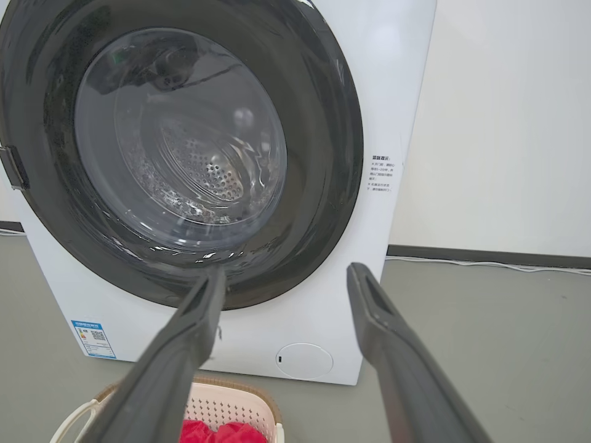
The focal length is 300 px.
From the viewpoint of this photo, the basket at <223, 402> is 487 mm away.
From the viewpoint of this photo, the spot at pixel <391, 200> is 418 mm away.
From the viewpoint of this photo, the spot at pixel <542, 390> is 620 mm away.
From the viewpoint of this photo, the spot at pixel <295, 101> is 351 mm away.
